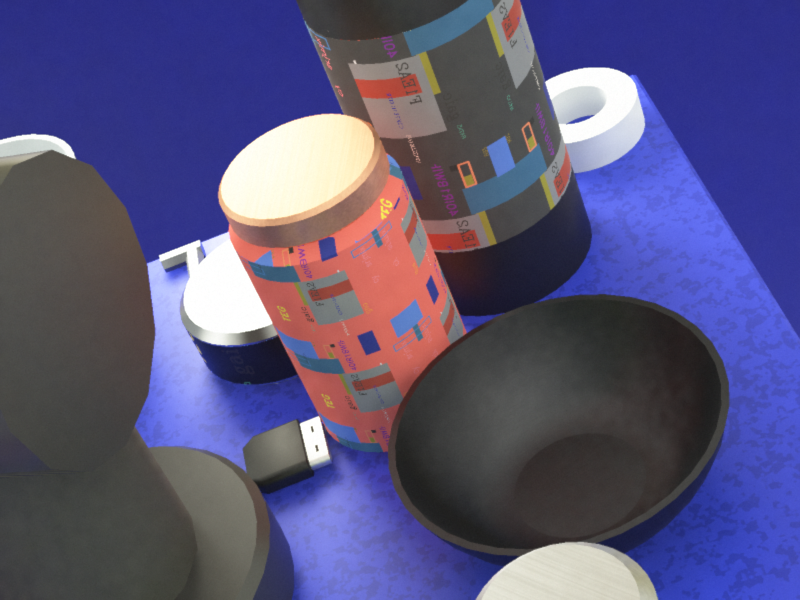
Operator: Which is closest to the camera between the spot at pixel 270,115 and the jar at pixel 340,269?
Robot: the jar at pixel 340,269
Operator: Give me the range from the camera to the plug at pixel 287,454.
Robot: 0.682m
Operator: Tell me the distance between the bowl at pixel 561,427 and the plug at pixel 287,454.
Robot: 0.121m
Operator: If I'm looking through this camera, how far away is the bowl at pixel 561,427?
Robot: 0.649m
